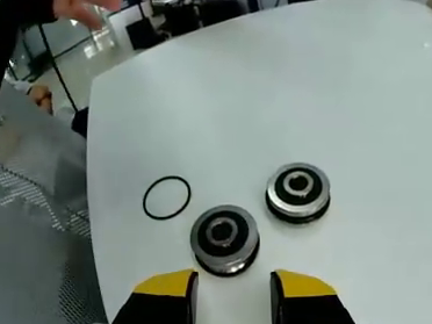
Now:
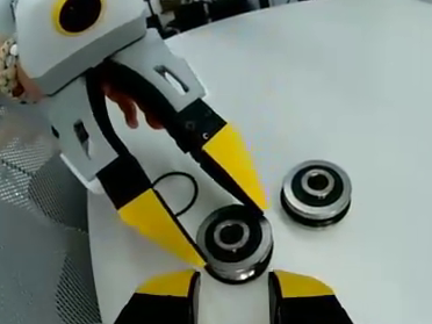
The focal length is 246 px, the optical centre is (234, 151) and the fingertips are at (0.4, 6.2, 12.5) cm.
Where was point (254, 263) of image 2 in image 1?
[243, 257]
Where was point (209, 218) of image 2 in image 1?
[201, 218]
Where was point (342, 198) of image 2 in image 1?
[321, 196]
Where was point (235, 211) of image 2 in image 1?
[225, 211]
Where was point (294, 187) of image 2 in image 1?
[277, 188]
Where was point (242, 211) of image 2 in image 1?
[231, 211]
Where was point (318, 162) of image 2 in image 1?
[299, 164]
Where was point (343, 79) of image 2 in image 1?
[327, 83]
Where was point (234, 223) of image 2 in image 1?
[223, 221]
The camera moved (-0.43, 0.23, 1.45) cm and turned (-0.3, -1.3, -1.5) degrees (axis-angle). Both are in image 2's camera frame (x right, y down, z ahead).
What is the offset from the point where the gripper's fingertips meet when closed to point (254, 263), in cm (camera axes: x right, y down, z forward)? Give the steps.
In image 1: (243, 257)
Lens distortion: too large to triangulate
Estimated depth ≈ 11.6 cm
Right of the camera ≈ 1.0 cm
Down from the camera ≈ 5.7 cm
From the fingertips = (right, down, depth) − fingertips = (1.0, 5.7, 11.6) − (0.4, 6.2, 12.5) = (0.6, -0.5, -0.9) cm
Would the fingertips close on that exact spot? yes
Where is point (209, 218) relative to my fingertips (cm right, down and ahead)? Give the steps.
In image 1: (201, 218)
Lens distortion: small
With the camera's turn undone = (201, 218) rotated by (0.3, 1.3, 1.5) degrees = (205, 216)
Shift in x = 205 − 209 = -4 px, too small to triangulate
Estimated depth ≈ 13.8 cm
Right of the camera = (x − centre x) × depth ÷ focal length = (209 − 234) × 13.8 ÷ 246 = -1.4 cm
Down from the camera = (y − centre y) × depth ÷ focal length = (218 − 151) × 13.8 ÷ 246 = 3.8 cm
From the fingertips = (right, down, depth) − fingertips = (-1.4, 3.8, 13.8) − (0.4, 6.2, 12.5) = (-1.8, -2.4, 1.3) cm
Would the fingertips close on that exact spot? no
